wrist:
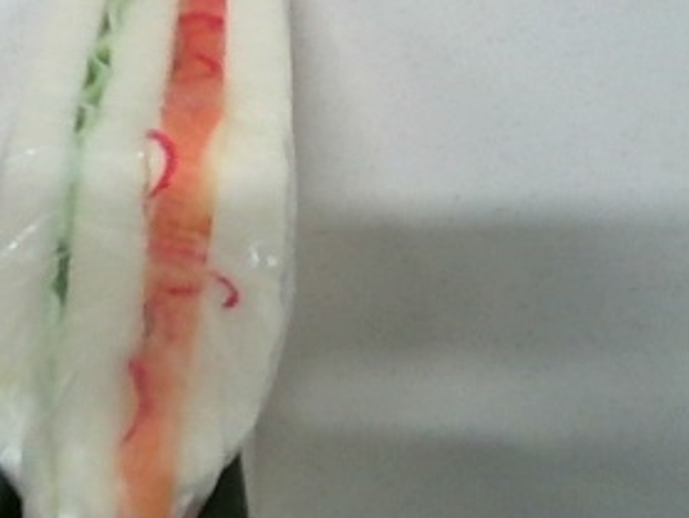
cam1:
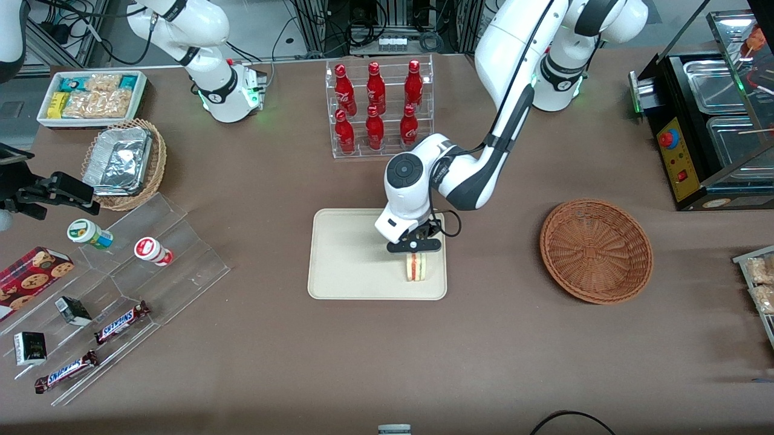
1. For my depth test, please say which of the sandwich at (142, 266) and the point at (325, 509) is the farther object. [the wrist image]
It would be the point at (325, 509).
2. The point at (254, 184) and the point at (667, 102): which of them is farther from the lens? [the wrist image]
My answer is the point at (667, 102).
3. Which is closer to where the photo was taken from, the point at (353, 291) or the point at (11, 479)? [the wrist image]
The nearer one is the point at (11, 479).
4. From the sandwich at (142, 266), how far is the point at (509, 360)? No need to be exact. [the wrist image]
That's roughly 10 centimeters.
